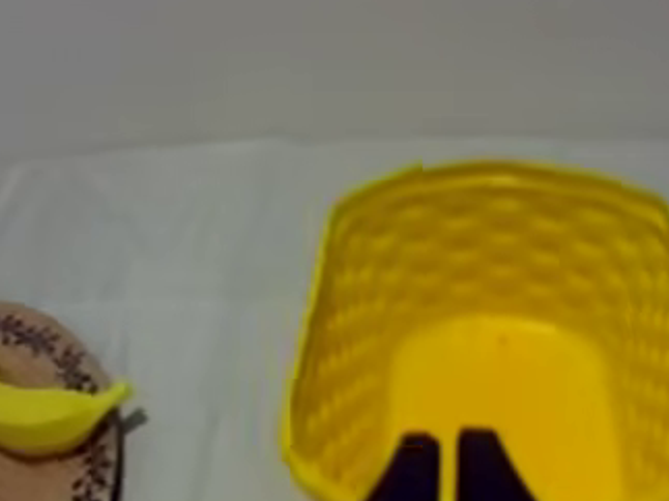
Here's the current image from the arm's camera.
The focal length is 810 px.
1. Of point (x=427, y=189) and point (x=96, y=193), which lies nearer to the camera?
point (x=427, y=189)
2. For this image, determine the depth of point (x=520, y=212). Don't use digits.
four hundred thirty millimetres
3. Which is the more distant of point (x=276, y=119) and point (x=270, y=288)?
point (x=276, y=119)
